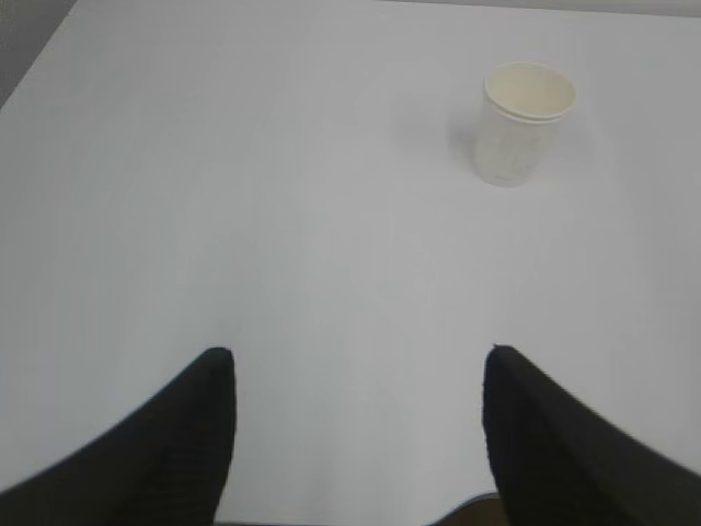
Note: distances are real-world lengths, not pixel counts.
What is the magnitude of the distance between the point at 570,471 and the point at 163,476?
0.188ft

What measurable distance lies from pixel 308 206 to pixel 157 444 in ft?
1.25

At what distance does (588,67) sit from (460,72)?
140 millimetres

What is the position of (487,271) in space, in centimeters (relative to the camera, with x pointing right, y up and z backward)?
(10.6, -2.0, -41.7)

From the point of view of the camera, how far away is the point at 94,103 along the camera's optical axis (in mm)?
528

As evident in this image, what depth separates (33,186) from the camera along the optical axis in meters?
0.46

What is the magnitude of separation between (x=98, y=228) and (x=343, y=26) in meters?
0.36

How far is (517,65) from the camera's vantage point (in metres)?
0.45

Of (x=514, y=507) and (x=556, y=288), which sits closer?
(x=514, y=507)

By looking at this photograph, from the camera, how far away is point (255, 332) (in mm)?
379

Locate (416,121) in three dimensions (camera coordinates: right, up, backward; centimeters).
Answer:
(6.5, 12.1, -52.7)

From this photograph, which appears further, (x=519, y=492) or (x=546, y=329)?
(x=546, y=329)

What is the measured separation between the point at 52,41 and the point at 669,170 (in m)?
0.64

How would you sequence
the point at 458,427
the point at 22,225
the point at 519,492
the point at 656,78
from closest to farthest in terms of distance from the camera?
the point at 519,492
the point at 458,427
the point at 22,225
the point at 656,78

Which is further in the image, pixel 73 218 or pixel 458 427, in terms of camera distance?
pixel 73 218

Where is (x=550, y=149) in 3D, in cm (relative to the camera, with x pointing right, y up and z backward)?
(18.6, 8.9, -50.5)

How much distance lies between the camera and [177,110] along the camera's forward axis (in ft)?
1.73

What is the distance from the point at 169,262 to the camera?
1.361ft

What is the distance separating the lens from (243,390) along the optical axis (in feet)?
1.16

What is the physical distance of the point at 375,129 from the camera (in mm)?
517

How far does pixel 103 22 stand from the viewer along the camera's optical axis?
0.61 m

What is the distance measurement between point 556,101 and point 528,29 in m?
0.23

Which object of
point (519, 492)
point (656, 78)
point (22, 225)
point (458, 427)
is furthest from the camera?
point (656, 78)
